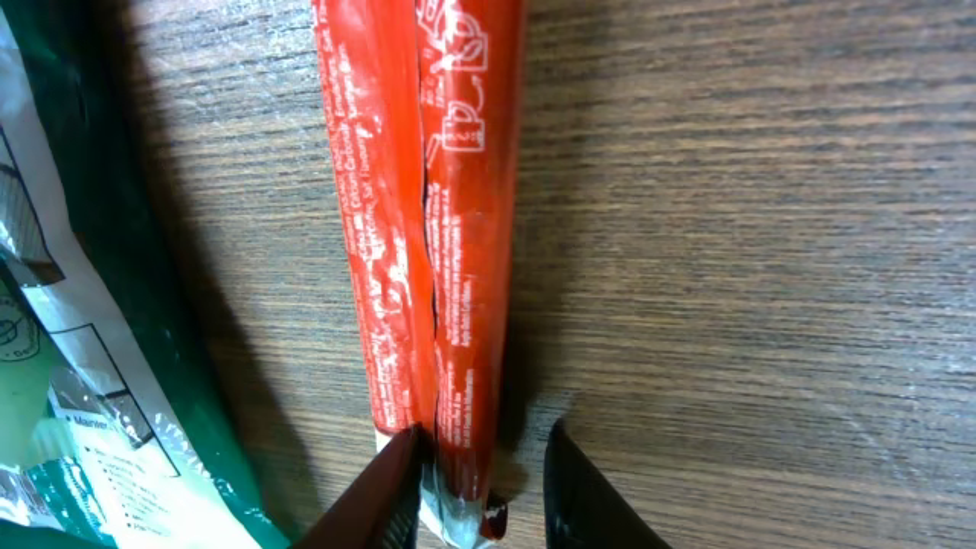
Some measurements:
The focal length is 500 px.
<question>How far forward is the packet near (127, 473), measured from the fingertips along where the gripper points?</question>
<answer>1.9 centimetres</answer>
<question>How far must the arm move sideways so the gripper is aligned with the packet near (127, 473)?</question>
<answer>left 8.9 centimetres</answer>
